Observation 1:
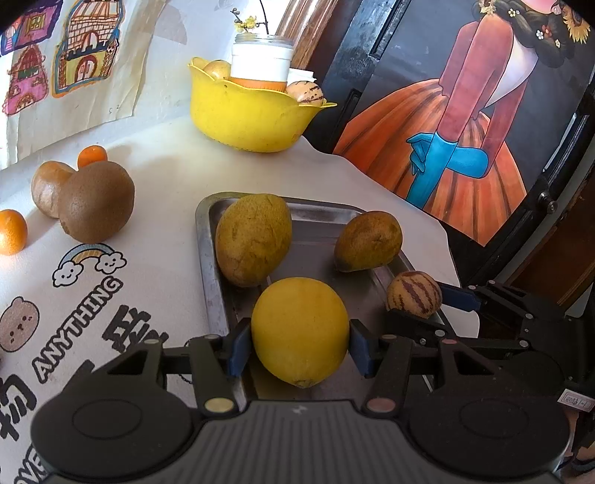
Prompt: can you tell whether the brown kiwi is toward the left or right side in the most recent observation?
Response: left

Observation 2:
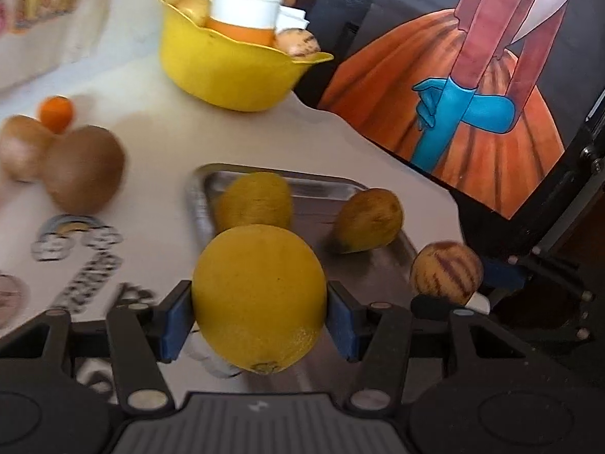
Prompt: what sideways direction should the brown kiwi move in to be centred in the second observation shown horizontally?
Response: right

